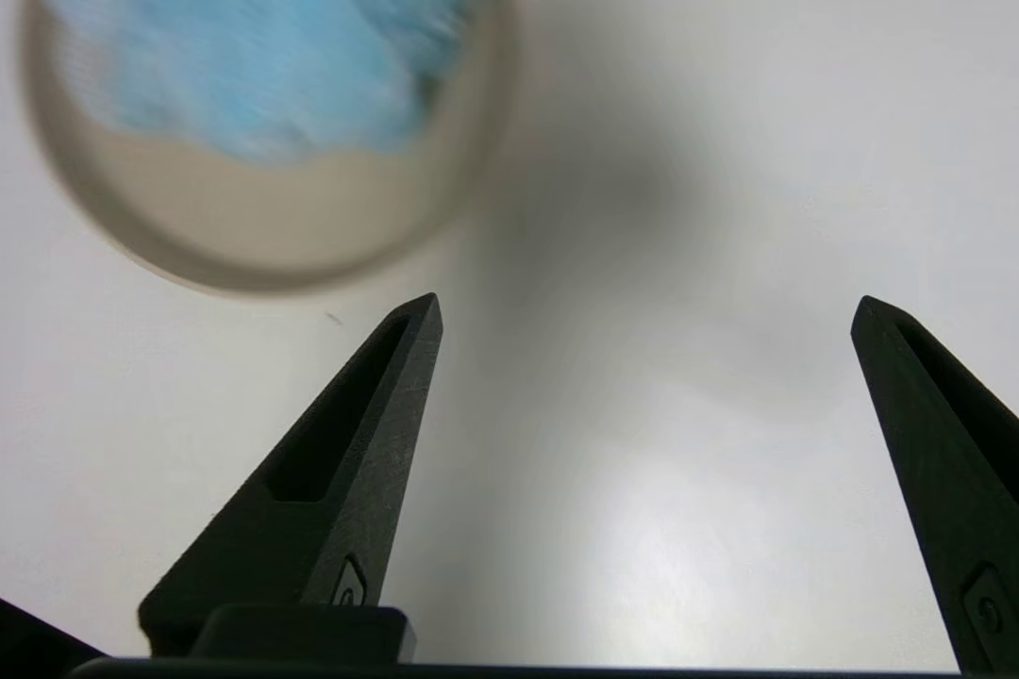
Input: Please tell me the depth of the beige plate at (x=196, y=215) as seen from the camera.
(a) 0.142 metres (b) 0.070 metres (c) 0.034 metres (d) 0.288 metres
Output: d
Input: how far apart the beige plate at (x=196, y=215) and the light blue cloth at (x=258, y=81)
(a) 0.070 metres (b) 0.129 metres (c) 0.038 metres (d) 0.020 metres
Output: a
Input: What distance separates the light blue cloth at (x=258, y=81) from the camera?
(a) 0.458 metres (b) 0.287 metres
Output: b
